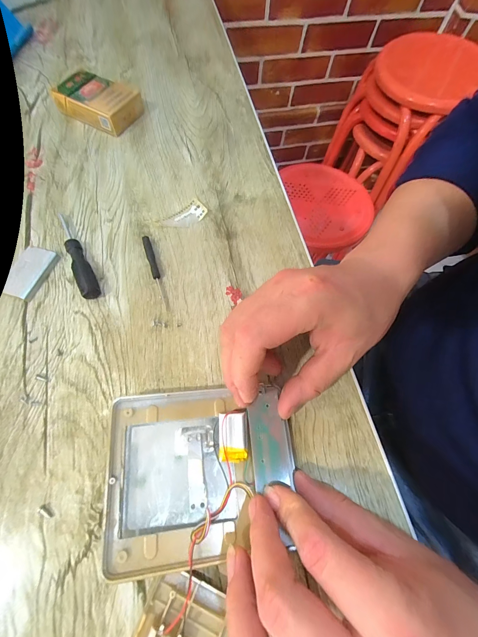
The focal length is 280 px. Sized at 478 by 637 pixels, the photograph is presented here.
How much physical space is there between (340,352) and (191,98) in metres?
0.375

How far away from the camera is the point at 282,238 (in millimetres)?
282

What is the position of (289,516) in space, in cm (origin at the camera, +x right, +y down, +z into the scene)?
(2.9, 11.4, 16.0)

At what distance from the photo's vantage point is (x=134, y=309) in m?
0.246

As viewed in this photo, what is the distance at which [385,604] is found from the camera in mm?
116

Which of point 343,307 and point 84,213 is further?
point 84,213

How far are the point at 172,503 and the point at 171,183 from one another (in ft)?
0.978

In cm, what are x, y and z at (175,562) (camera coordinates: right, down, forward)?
(-3.9, 14.8, 17.0)

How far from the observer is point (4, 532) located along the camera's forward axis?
180 millimetres

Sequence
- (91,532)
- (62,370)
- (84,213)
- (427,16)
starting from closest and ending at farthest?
(91,532) < (62,370) < (84,213) < (427,16)

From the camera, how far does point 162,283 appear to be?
257 mm

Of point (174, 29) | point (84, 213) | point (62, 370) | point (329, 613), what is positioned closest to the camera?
point (329, 613)

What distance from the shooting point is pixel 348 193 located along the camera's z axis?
744 millimetres

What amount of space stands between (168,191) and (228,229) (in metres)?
0.081

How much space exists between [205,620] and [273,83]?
3.662 feet

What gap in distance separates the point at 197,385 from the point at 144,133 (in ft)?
1.004

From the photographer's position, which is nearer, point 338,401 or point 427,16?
point 338,401

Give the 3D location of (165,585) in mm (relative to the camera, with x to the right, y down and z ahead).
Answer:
(-45, 164, 171)

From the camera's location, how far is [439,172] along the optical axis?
0.280 metres

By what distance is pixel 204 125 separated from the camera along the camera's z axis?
342 mm

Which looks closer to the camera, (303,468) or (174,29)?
(303,468)

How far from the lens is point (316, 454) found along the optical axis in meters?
0.206

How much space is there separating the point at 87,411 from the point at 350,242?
64.9 cm
